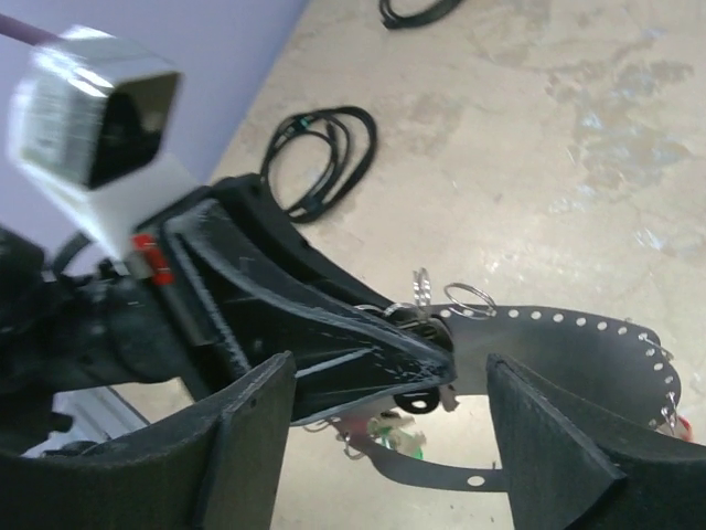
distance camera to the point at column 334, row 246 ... 546 millimeters
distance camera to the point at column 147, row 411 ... 619 millimeters
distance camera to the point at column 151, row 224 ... 177 millimeters
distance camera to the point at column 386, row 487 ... 400 millimeters
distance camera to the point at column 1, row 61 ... 585 millimeters
